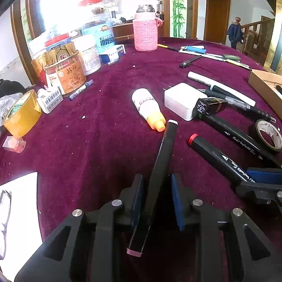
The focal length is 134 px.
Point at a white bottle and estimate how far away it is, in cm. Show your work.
Location: (149, 108)
Endpoints: (140, 115), (158, 105)
Apparent size = sqrt((158 - 140)^2 + (115 - 105)^2) = 21 px
Real size: about 2.6 cm
Distance = focal length * real size / apparent size = 134 * 2.6 / 21 = 16.6 cm
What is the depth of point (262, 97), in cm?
21.9
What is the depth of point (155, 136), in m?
0.16
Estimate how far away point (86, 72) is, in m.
0.27
